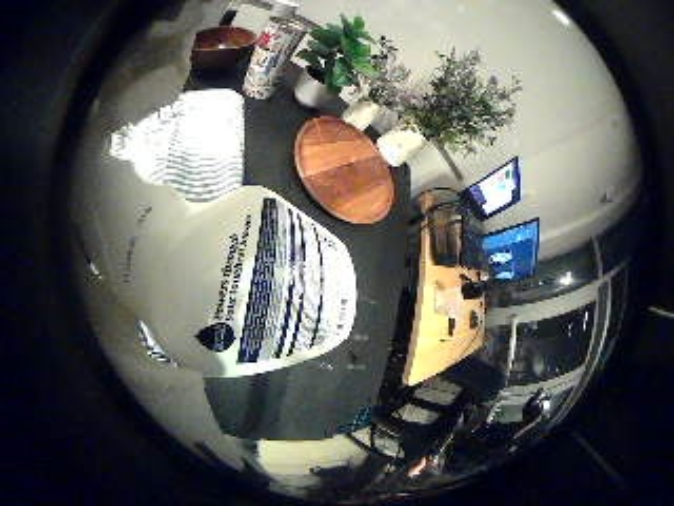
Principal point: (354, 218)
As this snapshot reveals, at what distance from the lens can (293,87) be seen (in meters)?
0.347

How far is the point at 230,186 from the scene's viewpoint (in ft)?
0.616

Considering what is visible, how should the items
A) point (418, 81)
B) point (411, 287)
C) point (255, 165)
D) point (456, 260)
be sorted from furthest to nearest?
point (411, 287) > point (456, 260) > point (418, 81) > point (255, 165)

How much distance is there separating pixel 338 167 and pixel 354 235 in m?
0.146

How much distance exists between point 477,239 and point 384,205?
1.639 ft

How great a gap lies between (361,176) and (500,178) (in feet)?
1.631

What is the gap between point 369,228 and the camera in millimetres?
372

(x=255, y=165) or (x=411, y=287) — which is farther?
(x=411, y=287)

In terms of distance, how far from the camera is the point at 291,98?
0.333m

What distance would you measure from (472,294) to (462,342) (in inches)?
11.00

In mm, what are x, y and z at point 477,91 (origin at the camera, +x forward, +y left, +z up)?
(229, -253, 260)

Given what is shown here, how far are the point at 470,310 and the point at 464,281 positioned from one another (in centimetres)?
22.9

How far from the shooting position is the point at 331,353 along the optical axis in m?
0.220

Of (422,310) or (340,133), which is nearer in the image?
(340,133)

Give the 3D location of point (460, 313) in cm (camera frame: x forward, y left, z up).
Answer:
(62.8, -51.1, -50.4)

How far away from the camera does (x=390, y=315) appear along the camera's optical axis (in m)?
0.332

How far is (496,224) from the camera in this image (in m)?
0.769

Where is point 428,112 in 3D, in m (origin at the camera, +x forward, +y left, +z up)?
(0.308, -0.159, 0.230)

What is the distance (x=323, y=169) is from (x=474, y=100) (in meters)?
0.352

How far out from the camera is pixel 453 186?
0.711 metres

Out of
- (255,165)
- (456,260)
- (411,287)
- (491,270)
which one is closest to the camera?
(255,165)

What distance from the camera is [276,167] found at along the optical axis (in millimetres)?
267

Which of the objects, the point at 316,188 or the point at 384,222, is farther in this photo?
the point at 384,222
